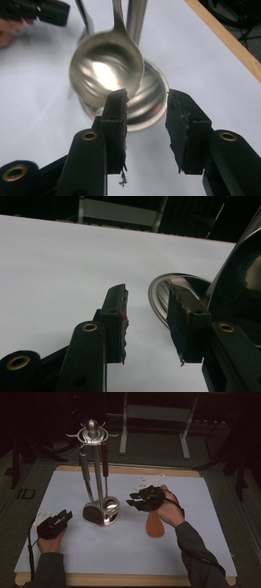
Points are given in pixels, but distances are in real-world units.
Q1. Between point 251,102 and point 14,89, how far is it?
A1. The straight-line distance between point 14,89 and point 251,102 is 39.1 cm.

Q2. I'd like to know the distance between point 43,133 and point 104,127.
A2. Point 43,133 and point 104,127 are 22.4 cm apart.

Q3. Which sits in front relative to the camera, point 14,89 or point 167,1?
A3. Weighing point 14,89 against point 167,1 for camera distance, the nearer is point 14,89.

